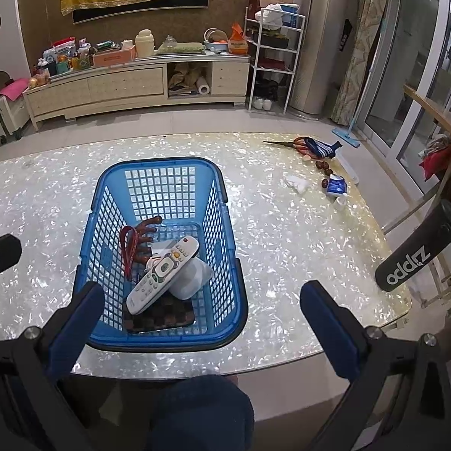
**Question:** If a claw at its widest opening fit the smooth white remote with no room to spare, could it pick up the rigid blue lattice basket near (182, 190)?
**Answer:** no

**Question:** Which half of the photo could be discarded by mistake without losing the smooth white remote, left or right?
**Answer:** right

**Question:** Should the camera pan right to bring the smooth white remote to the centre of the shot?
**Answer:** no

